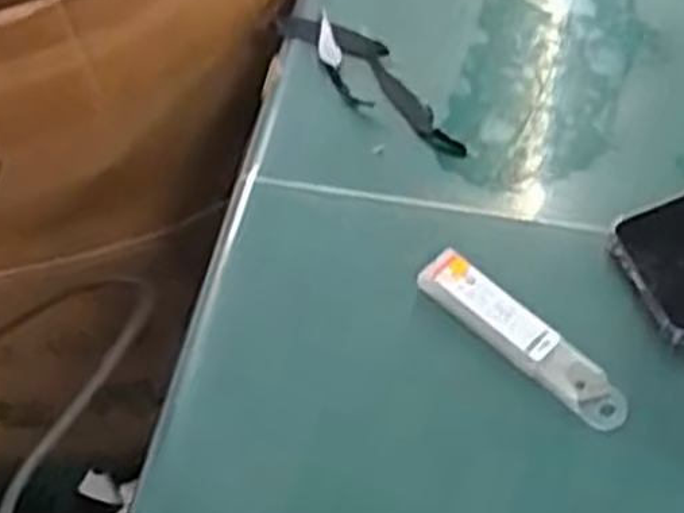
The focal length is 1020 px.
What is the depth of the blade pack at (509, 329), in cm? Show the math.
Opposite edges: (427, 264), (625, 422)
Real span ~ 12.9 cm
Apparent span = sqrt((625 - 427)**2 + (422 - 264)**2) = 253 px
Depth = focal length * real span / apparent span = 1020 * 12.9 / 253 = 52.0 cm
